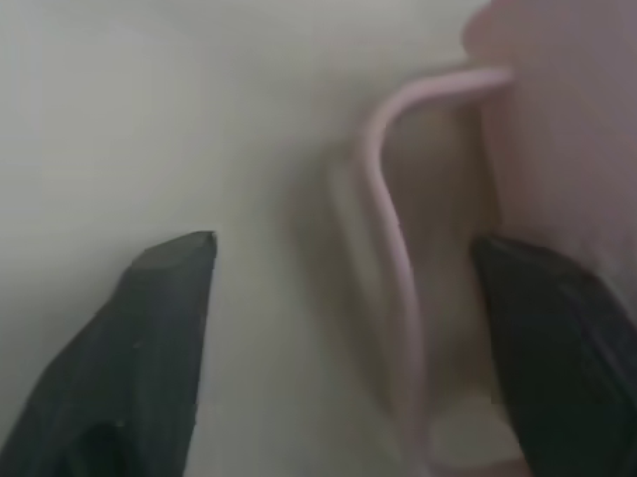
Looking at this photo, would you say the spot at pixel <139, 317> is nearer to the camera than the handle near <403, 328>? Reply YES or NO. YES.
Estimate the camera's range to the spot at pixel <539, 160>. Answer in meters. Estimated at 0.086 m.
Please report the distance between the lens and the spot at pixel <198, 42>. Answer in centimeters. Close to 10.3 cm.
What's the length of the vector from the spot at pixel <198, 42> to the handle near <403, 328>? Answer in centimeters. They're about 6.5 cm apart.
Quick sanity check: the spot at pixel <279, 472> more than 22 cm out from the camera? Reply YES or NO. NO.
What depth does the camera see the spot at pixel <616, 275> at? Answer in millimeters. That's 78 mm.
